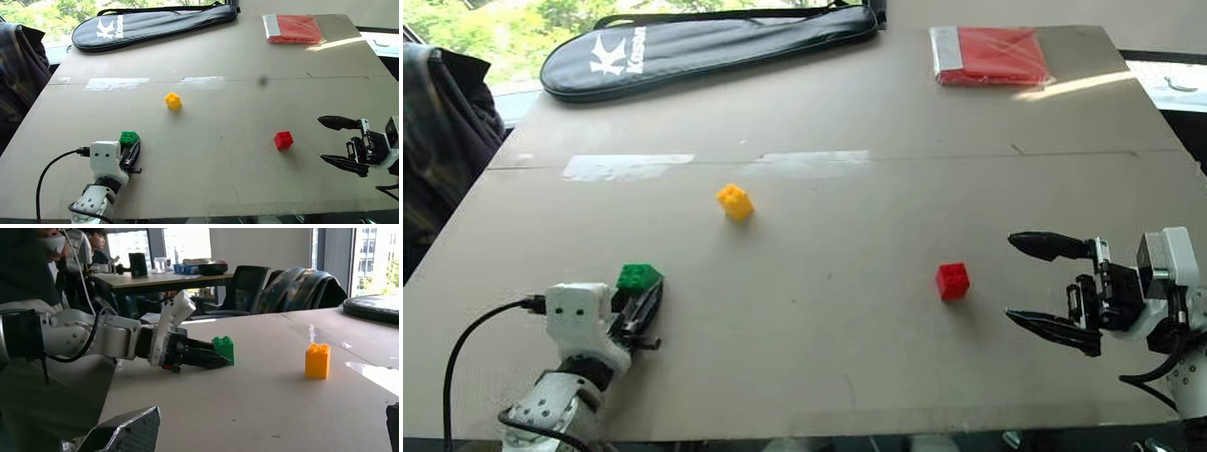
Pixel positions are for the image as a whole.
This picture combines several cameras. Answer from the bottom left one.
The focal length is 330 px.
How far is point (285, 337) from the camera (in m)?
0.63
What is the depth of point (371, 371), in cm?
45.0
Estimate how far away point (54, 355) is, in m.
0.45
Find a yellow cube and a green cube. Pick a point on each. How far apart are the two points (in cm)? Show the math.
Yellow cube: at (317, 359), depth ≈ 43.6 cm
Green cube: at (224, 350), depth ≈ 50.4 cm
Difference across the image ≈ 12.9 cm
Depth difference = 50.4 − 43.6 = 6.8 cm
Straight-line distance = √(difference across the image² + depth difference²) = √(12.9² + 6.8²) = 14.6 cm
